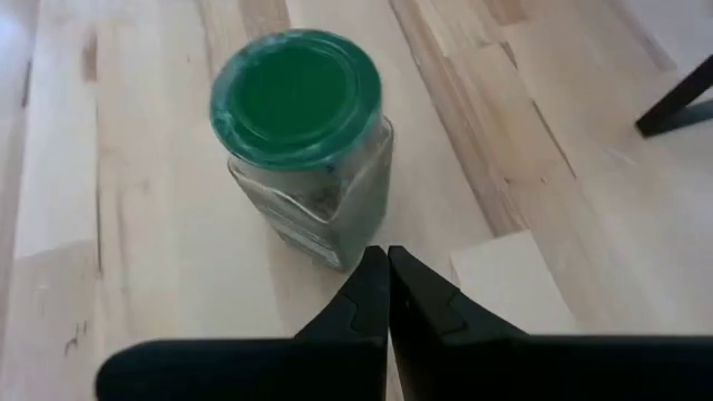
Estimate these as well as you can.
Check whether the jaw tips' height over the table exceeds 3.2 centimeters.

yes

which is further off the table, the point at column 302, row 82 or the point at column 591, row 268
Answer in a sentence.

It's the point at column 302, row 82.

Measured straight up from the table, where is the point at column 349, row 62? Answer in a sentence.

It's 11.0 centimeters up.

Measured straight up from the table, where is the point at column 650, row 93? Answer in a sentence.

It's 0.0 centimeters up.

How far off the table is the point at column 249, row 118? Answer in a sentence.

It's 10.9 centimeters up.

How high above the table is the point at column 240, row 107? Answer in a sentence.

Its height is 10.9 centimeters.

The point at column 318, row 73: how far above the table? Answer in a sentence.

It's 11.0 centimeters up.

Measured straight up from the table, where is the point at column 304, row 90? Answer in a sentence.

It's 10.9 centimeters up.

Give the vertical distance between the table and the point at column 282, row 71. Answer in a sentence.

Its height is 11.0 centimeters.

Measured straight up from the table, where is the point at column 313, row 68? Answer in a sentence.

Its height is 11.0 centimeters.

